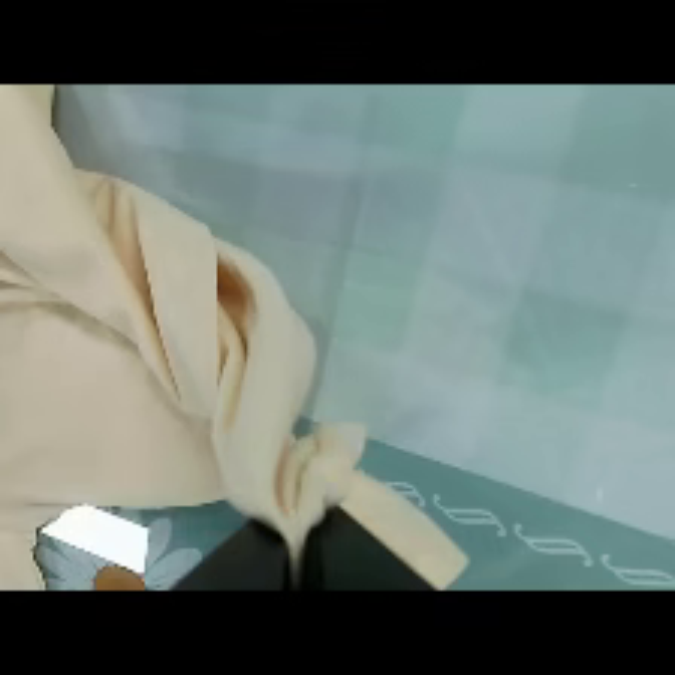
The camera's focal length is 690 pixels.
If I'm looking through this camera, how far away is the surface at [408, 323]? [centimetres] It's roughly 28.5 centimetres from the lens.
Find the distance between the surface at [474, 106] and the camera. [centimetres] I'd estimate 25.7 centimetres.
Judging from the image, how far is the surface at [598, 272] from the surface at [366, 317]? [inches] About 3.5 inches apart.
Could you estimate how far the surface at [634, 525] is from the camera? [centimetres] Looks like 27.0 centimetres.
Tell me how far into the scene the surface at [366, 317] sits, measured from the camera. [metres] It's 0.291 metres away.
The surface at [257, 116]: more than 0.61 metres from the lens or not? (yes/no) no
